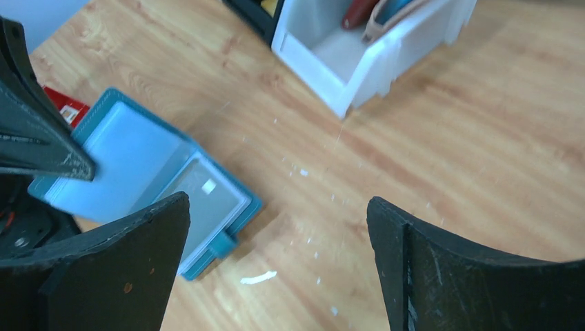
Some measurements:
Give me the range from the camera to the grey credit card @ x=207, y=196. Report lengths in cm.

24.6 cm.

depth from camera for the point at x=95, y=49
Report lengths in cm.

45.8 cm.

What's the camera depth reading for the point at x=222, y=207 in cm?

24.6 cm.

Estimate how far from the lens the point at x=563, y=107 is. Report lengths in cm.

25.6 cm.

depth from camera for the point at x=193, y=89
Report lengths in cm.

37.4 cm.

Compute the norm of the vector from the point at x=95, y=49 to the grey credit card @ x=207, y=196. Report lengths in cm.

37.8 cm.

